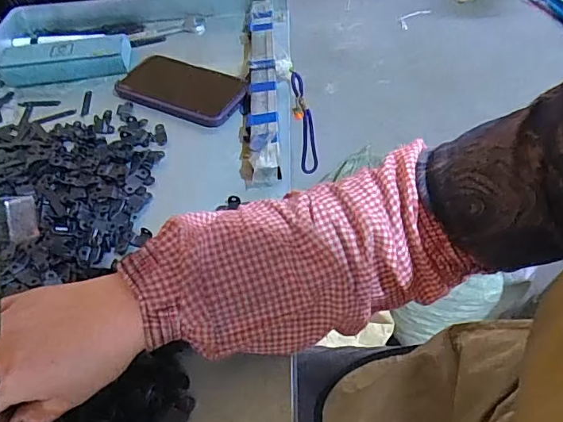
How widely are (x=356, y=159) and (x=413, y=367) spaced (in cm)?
97.3

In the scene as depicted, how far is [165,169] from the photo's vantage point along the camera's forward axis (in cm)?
50.0

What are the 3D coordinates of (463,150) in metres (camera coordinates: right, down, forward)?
(0.123, -0.041, 0.312)

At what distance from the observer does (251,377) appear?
0.352 metres

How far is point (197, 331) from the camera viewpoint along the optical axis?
0.308 meters

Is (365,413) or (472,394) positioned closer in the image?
(472,394)

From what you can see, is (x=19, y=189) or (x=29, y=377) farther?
(x=19, y=189)

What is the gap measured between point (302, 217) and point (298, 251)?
0.97 inches

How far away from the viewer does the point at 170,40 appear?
664mm

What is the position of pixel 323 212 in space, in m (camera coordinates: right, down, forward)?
(0.030, 0.001, 0.335)

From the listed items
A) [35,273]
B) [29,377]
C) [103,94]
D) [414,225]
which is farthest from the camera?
[103,94]

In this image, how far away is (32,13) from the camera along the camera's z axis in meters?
0.692

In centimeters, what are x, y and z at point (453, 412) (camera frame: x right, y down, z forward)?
(16.8, 19.6, 44.8)

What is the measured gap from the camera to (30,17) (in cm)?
69.3

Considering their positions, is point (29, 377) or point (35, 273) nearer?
point (29, 377)

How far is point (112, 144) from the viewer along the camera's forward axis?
52.5cm

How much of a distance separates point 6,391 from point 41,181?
0.833 ft

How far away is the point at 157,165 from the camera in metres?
0.502

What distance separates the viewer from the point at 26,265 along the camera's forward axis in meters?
0.421

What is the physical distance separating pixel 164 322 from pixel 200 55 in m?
0.461

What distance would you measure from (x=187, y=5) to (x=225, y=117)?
0.248 m

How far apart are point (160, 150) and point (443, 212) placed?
32.2 centimetres

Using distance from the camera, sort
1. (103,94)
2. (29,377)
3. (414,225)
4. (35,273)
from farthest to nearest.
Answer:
(103,94)
(35,273)
(414,225)
(29,377)
